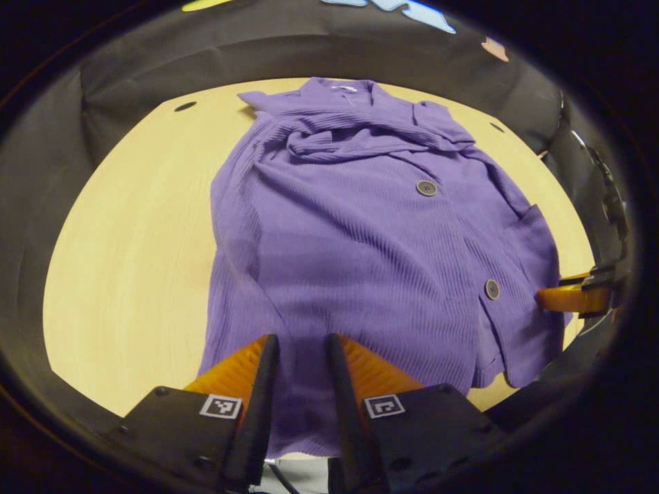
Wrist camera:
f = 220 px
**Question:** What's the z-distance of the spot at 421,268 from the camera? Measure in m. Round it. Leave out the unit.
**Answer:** 0.16

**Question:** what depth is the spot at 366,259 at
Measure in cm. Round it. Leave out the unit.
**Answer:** 17

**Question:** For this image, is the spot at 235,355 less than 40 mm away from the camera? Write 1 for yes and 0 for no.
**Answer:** 0

